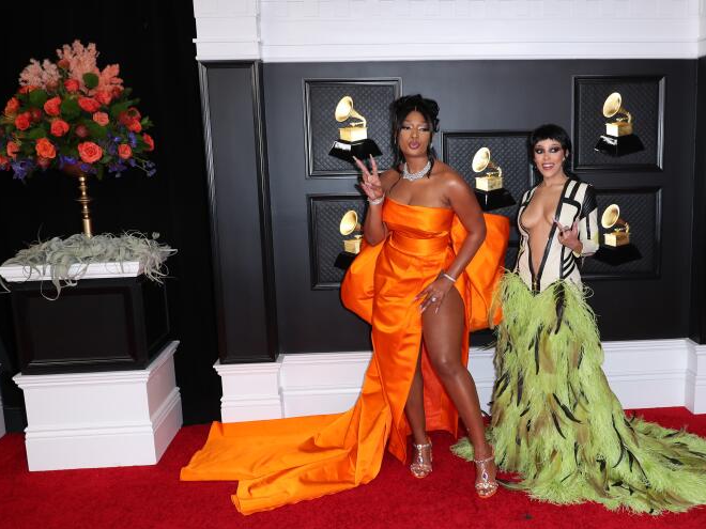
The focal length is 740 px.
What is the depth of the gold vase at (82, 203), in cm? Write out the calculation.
Edges: (70, 164), (92, 235)
Actual size: about 36.6 cm
Size in pixels = sqrt((92 - 70)^2 + (235 - 164)^2) = 74 px
Depth = focal length * actual size / size in pixels = 740 * 36.6 / 74 = 366.0 cm
